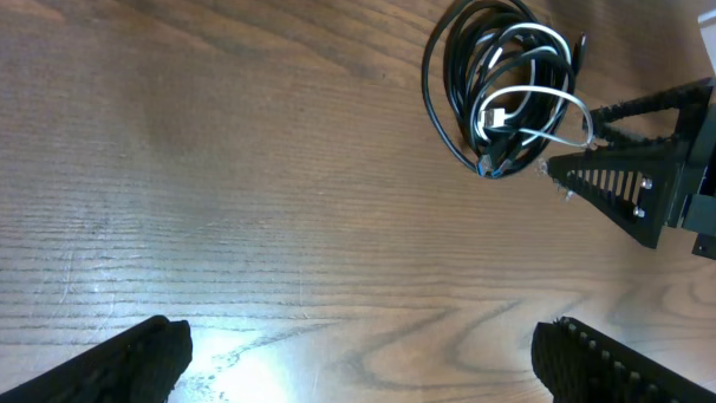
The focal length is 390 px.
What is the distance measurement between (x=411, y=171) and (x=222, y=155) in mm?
140

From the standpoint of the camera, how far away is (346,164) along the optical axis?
277mm

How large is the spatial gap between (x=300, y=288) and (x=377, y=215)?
0.08 m

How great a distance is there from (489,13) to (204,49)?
0.730 ft

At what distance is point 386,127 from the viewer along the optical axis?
0.28 m

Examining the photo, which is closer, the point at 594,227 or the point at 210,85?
the point at 210,85

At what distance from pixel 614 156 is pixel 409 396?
0.25 meters

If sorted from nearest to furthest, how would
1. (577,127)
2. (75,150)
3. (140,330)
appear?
(140,330) < (75,150) < (577,127)

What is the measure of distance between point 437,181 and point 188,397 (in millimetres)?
237

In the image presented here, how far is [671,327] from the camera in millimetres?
509

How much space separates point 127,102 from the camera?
21.6 cm

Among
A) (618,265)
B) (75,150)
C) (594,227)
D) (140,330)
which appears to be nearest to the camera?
(140,330)

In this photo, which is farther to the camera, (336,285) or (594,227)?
(594,227)

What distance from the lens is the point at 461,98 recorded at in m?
0.30

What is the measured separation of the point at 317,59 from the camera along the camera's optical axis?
256mm

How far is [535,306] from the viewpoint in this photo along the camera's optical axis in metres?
0.38

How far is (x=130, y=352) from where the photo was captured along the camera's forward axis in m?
0.08

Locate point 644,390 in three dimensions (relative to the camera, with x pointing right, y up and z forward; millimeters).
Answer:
(49, -33, 64)

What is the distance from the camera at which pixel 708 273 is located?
52.8cm

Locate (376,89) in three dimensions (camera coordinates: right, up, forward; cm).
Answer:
(1.3, 8.1, 27.7)

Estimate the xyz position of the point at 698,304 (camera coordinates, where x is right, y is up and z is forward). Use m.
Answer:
(0.483, -0.146, 0.530)

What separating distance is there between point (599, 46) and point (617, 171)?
207 millimetres

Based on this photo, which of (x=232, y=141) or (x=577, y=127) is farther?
(x=577, y=127)
